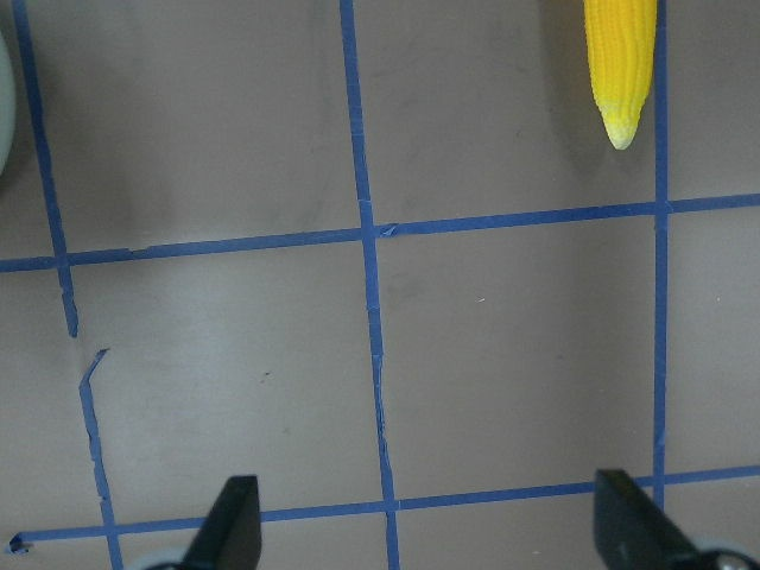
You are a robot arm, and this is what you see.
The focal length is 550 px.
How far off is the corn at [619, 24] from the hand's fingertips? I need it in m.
Estimated at 0.359 m.
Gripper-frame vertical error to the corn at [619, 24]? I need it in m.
Move the gripper 0.216 m up.
